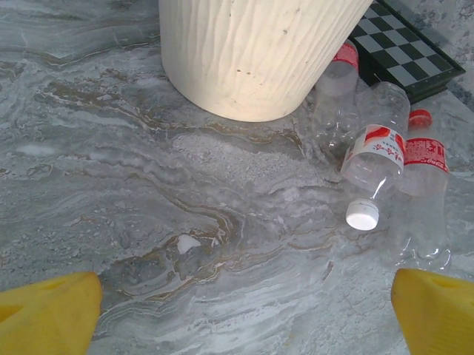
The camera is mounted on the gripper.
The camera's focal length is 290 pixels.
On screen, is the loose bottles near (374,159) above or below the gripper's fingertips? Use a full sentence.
The loose bottles near (374,159) appears above the gripper's fingertips in the image.
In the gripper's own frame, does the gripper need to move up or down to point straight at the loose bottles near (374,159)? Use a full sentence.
In the gripper's frame, the vertical direction toward the loose bottles near (374,159) is down.
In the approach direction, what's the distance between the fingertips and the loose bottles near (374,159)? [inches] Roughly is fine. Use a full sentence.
In the pointing direction, the distance still to close between the jaws and the loose bottles near (374,159) is 9 inches.
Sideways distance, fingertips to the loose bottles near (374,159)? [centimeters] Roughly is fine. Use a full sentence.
The lateral shift required before the jaws line up with the loose bottles near (374,159) is 15 centimeters to the right.
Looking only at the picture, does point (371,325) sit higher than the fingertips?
No.
